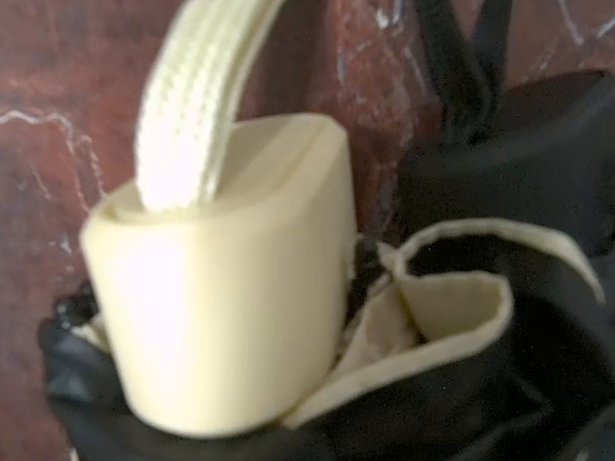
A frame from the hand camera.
the spot at (x=426, y=23) depth: 4.5 inches
the spot at (x=347, y=1) depth: 4.3 inches
the spot at (x=510, y=29) depth: 4.8 inches
the spot at (x=60, y=177) depth: 3.8 inches
the spot at (x=214, y=162) depth: 2.4 inches
